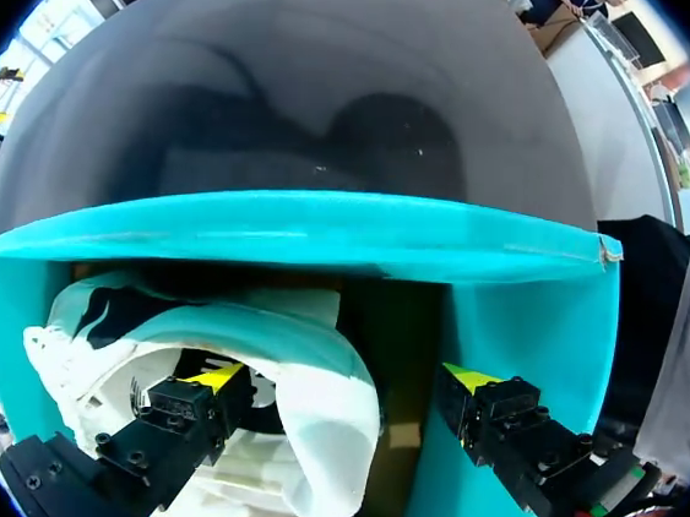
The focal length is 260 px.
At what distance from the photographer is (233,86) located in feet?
0.614

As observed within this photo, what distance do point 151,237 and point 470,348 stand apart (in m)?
0.149

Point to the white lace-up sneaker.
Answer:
[310,422]

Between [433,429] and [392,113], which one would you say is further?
[392,113]

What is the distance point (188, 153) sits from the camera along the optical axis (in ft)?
0.592

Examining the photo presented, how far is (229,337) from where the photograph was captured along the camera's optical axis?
0.080 meters

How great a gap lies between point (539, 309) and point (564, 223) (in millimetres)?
205

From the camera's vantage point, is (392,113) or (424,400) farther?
(392,113)

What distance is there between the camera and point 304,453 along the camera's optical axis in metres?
0.058

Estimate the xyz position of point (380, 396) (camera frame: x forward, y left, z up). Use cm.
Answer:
(16.8, -2.6, -10.0)

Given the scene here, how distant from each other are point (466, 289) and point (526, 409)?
0.088 m

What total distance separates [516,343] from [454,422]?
0.137ft

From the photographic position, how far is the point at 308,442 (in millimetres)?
60

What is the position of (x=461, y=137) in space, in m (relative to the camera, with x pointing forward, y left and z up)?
(0.194, -0.102, 0.107)

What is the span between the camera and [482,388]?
0.070m

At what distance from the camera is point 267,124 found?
0.186 m

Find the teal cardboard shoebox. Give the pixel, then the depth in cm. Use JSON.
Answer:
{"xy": [298, 232], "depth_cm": 4.3}

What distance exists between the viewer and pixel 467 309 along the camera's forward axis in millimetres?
135

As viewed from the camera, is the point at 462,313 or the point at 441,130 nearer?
the point at 462,313
